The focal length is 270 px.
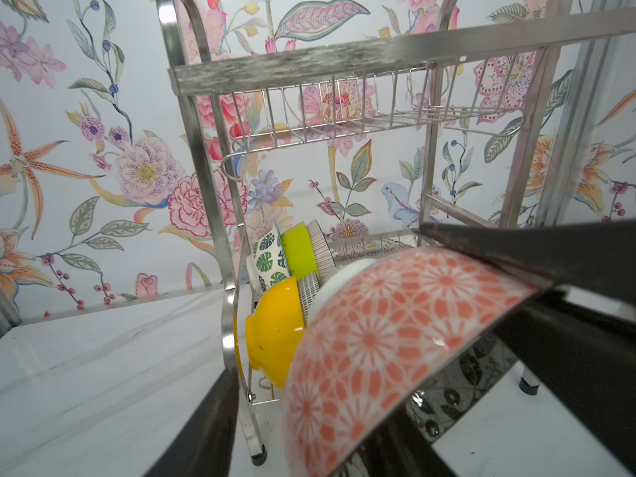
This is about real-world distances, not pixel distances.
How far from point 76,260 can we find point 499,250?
68.6 cm

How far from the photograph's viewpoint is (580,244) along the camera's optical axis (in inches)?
2.36

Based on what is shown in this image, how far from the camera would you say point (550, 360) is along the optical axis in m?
0.06

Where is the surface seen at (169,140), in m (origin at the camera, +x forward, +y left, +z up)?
(0.465, 0.270, 0.167)

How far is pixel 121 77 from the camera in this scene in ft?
1.35

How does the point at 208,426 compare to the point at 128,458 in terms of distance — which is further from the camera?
the point at 128,458

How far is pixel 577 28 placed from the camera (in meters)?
0.17

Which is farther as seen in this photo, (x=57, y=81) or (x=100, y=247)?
(x=100, y=247)

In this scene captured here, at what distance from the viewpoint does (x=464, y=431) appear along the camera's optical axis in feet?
0.96

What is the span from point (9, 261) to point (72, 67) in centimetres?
37.2

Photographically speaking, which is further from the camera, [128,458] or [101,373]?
[101,373]

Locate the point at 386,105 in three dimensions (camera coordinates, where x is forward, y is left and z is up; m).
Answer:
(0.521, -0.129, 0.240)

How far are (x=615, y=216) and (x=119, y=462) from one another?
2.892 ft

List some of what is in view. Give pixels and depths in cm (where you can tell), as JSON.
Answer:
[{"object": "rack", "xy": [375, 54], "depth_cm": 14.8}, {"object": "speckled bowl", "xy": [309, 295]}, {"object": "yellow bowl", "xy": [276, 330], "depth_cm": 24.3}, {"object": "green-leaf bowl", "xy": [266, 260], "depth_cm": 34.6}, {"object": "lime green bowl", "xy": [299, 251], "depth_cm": 35.4}]

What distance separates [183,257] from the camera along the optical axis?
55.0cm

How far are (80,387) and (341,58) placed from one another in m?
0.50

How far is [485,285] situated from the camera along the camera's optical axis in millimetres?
69

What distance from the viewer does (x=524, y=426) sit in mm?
294
